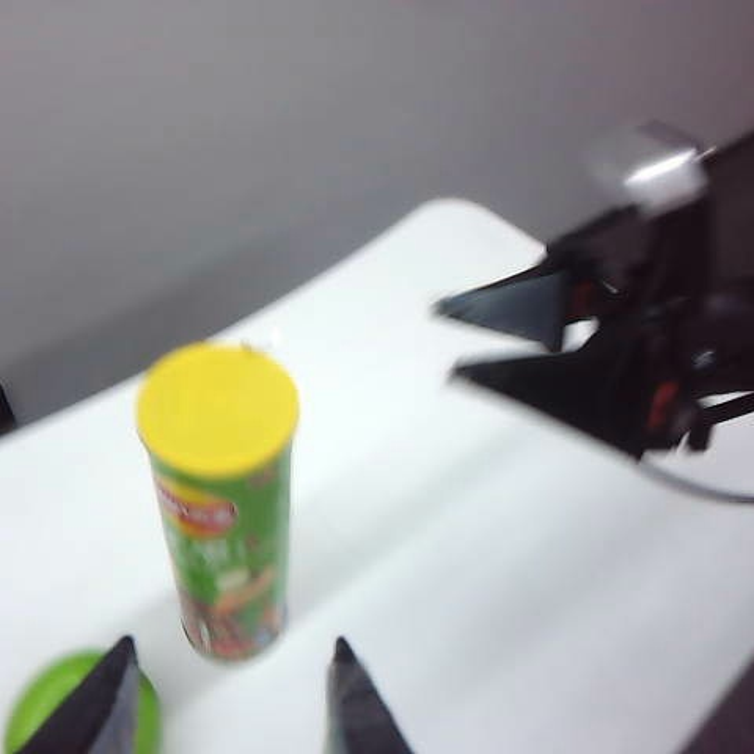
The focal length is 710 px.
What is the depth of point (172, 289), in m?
1.03
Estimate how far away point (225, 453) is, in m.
0.30
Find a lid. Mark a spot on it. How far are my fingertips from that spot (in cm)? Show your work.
Where the fingertips would meet: at (232, 664), depth ≈ 9.5 cm
Lid: at (217, 412), depth ≈ 31.2 cm
Ahead = object depth − fingertip depth = 31.2 − 9.5 = 21.7 cm
Right of the fingertips ≈ -2.8 cm
Down from the fingertips ≈ -2.3 cm
Distance = √(ahead² + right² + down²) = √(21.7² + (-2.8)² + (-2.3)²) = 22.0 cm
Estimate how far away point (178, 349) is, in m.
1.11
